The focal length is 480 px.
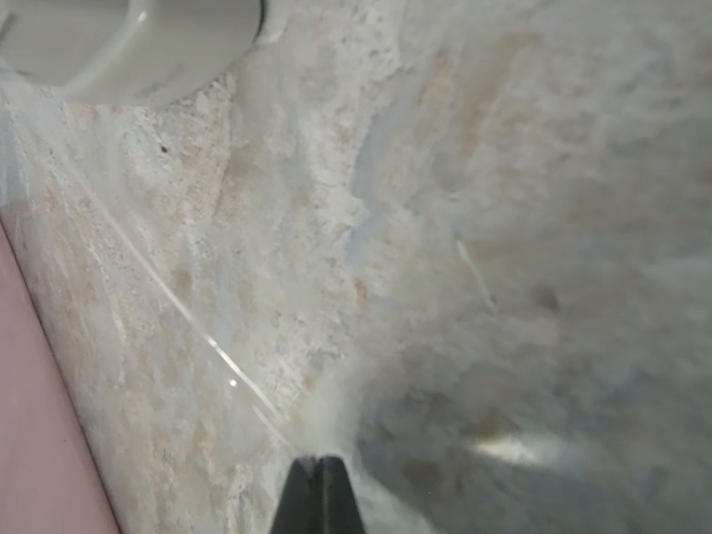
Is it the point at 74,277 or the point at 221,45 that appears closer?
the point at 221,45

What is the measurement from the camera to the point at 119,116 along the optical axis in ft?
0.445

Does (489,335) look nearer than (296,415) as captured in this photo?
Yes

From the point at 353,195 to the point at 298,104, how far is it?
2.0 centimetres

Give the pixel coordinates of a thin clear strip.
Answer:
(186, 320)

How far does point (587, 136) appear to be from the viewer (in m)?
0.062

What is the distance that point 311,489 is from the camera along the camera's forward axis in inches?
3.39

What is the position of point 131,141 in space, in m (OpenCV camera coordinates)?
(-0.067, -0.035, 0.135)

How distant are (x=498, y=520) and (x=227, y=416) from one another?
7.7 cm

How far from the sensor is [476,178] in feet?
0.238

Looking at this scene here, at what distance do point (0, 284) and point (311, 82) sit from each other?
223 mm

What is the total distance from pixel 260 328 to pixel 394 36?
70mm

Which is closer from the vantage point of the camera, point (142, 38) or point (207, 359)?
point (142, 38)

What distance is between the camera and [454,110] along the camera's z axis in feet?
0.235

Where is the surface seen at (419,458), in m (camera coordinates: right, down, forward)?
(0.011, 0.033, 0.095)

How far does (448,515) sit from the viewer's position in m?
0.093

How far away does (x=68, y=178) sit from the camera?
169 millimetres

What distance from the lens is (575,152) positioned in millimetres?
63
